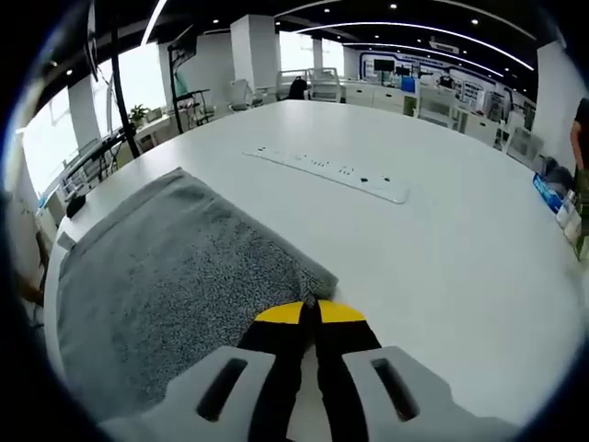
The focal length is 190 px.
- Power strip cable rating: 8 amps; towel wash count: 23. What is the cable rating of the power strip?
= The power strip's cable rating is 8 amps.
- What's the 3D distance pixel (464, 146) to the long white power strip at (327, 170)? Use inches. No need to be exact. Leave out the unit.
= 18
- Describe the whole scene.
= A gripper with yellow and black fingers is at the corner of a grey towel lying on a white table. A long white power strip lies farther back on the table. Behind it is a bright office-like room with desks, chairs, windows and a dark ceiling with strip lights.
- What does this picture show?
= A wide-angle view shows a gripper at the corner of a grey towel on a white table, with a power strip farther back and a large workspace behind.
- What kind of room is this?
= An office or lab-like room
